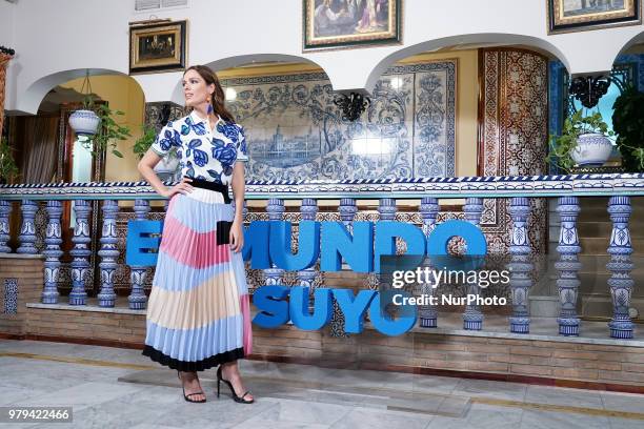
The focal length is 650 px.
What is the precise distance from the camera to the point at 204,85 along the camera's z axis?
3.71m

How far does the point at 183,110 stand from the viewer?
9.14 metres

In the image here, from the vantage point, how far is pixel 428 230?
14.8ft

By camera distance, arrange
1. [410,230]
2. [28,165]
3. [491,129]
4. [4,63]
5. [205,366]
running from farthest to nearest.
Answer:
[28,165] > [491,129] > [4,63] > [410,230] > [205,366]

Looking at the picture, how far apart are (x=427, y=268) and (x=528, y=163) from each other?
464 centimetres

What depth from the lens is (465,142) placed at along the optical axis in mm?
8148

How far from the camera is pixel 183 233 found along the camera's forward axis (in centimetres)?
362

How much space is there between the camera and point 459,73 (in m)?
8.20

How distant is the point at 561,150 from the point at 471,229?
1350 millimetres

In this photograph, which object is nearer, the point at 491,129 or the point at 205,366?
the point at 205,366

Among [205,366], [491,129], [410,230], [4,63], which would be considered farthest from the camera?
[491,129]

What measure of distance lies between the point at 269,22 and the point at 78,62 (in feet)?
6.60

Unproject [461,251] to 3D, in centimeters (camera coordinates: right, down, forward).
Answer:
(153, 41, 716)

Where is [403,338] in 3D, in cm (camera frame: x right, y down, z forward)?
(56, 85, 448)

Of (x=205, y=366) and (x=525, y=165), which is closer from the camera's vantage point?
(x=205, y=366)

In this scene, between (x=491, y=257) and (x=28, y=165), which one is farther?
(x=28, y=165)

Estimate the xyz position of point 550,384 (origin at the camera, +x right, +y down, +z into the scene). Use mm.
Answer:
(1486, 1103, 4230)

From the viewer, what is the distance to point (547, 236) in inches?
333

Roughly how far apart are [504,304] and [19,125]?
8.22 meters

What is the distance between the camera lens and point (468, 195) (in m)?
4.47

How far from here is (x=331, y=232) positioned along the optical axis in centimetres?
459

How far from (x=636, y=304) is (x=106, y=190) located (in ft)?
14.1

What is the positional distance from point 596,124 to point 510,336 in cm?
185
